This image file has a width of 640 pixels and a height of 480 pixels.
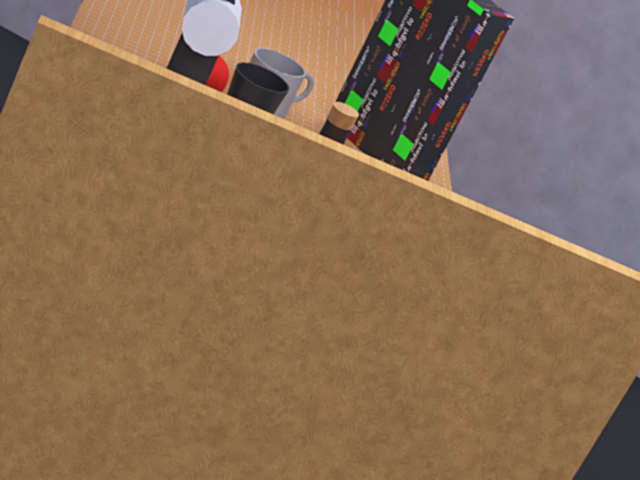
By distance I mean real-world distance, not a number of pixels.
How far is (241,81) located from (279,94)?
56 millimetres

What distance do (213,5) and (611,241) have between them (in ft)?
8.297

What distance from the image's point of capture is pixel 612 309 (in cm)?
164.1

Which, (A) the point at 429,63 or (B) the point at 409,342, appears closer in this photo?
(B) the point at 409,342

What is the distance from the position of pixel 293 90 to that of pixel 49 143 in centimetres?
103.8

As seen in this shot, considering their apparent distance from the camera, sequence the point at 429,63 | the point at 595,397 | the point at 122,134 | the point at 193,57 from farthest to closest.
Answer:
1. the point at 429,63
2. the point at 193,57
3. the point at 595,397
4. the point at 122,134

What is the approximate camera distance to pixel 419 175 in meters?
2.599

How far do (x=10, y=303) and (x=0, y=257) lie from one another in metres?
0.049

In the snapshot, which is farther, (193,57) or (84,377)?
(193,57)

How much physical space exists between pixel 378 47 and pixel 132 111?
3.613ft

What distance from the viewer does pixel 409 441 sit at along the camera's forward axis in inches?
67.30

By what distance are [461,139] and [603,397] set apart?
9.857 ft

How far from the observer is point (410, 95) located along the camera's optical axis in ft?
8.447

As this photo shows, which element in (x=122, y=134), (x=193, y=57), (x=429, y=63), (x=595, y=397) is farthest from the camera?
(x=429, y=63)

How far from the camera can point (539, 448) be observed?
5.610ft

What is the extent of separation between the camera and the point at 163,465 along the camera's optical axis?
172.7 cm

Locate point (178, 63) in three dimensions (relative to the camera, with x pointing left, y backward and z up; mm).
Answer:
(194, -2360, 242)

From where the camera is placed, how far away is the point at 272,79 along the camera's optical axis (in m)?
2.448

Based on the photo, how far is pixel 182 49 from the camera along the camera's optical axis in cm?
235.5

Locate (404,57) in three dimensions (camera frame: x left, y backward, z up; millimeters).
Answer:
(-127, -2583, 274)

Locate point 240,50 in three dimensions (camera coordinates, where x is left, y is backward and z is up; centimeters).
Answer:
(12.9, -279.6, 30.8)

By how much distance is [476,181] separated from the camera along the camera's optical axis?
4.682 meters

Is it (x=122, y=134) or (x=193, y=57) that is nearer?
(x=122, y=134)
